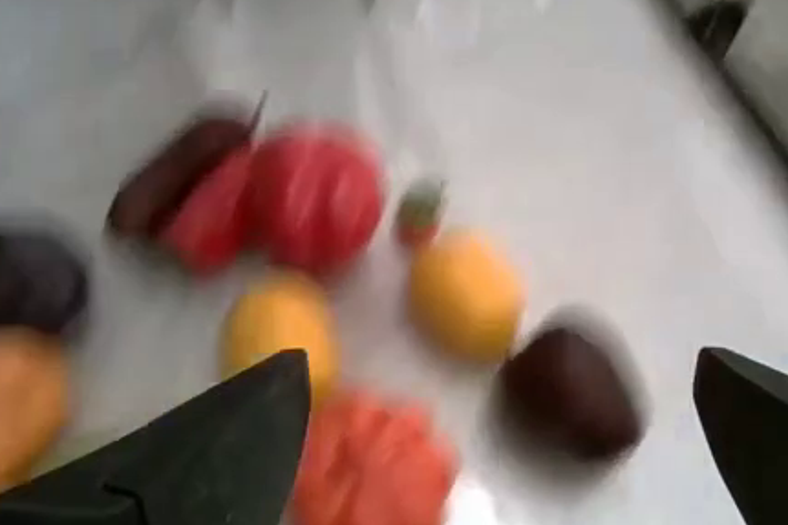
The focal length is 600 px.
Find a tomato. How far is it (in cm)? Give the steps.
Position in the image: (317, 183)
Opposite edges: (316, 125), (316, 273)
Apparent size = 273 - 125 = 148 px
True size ~ 8.6 cm
Depth = focal length * true size / apparent size = 600 * 8.6 / 148 = 34.9 cm
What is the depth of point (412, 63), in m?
0.498
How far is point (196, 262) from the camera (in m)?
0.334
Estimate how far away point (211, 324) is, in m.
0.334
